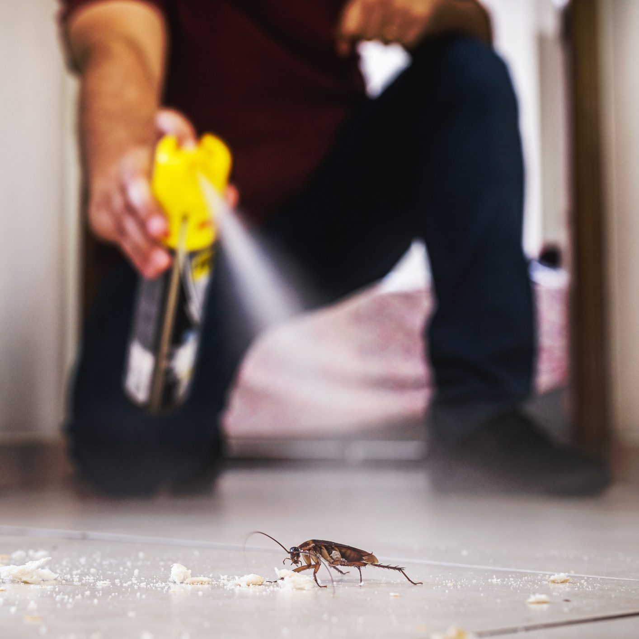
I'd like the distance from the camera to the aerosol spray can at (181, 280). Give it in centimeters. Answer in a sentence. The aerosol spray can at (181, 280) has a depth from the camera of 117.4 centimeters.
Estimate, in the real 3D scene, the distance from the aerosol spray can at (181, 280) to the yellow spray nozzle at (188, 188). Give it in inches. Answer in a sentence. The real-world distance between the aerosol spray can at (181, 280) and the yellow spray nozzle at (188, 188) is approximately 3.3 inches.
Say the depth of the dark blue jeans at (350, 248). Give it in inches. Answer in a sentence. The dark blue jeans at (350, 248) has a depth from the camera of 58.2 inches.
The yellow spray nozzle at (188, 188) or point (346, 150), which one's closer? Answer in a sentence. Of point (346, 150) and the yellow spray nozzle at (188, 188), the lower depth value goes to the yellow spray nozzle at (188, 188).
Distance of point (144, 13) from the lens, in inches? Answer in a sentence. The estimated depth of point (144, 13) from the camera is 61.8 inches.
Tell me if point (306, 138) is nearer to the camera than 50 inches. No.
